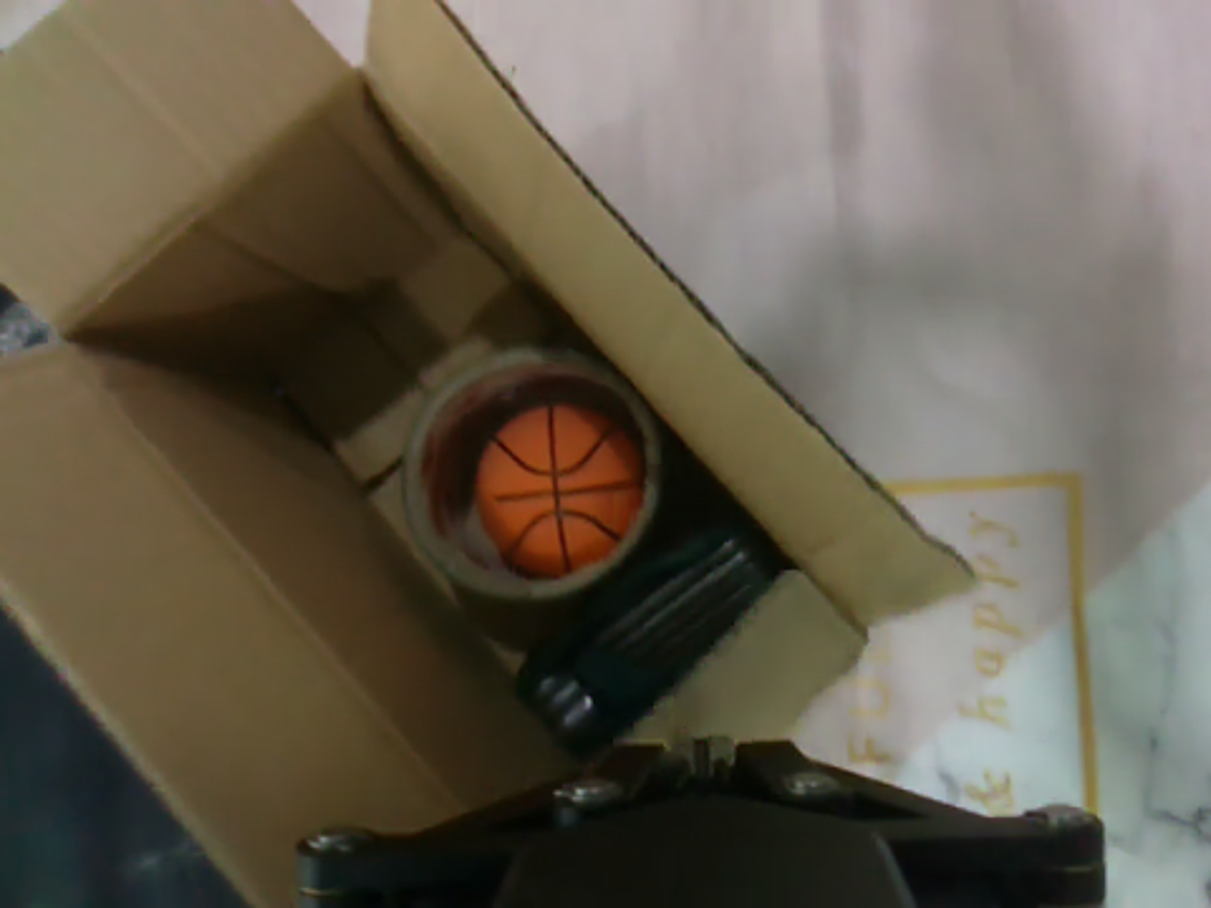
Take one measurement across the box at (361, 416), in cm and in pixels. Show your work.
Real span ≈ 15.3 cm
Edges: (59, 664), (611, 211)
Apparent span = sqrt((611 - 59)^2 + (664 - 211)^2) = 714 px
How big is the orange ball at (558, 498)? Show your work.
Real span ≈ 5.7 cm
Edges: (558, 404), (558, 576)
Apparent span = 576 - 404 = 172 px
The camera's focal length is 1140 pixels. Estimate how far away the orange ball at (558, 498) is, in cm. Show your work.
Depth = focal length * real span / apparent span = 1140 * 5.7 / 172 = 37.8 cm
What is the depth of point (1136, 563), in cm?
42.8
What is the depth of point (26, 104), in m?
0.274
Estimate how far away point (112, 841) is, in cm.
42.3
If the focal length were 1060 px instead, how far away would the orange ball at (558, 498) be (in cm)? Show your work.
Depth = focal length * real span / apparent span = 1060 * 5.7 / 172 = 35.1 cm
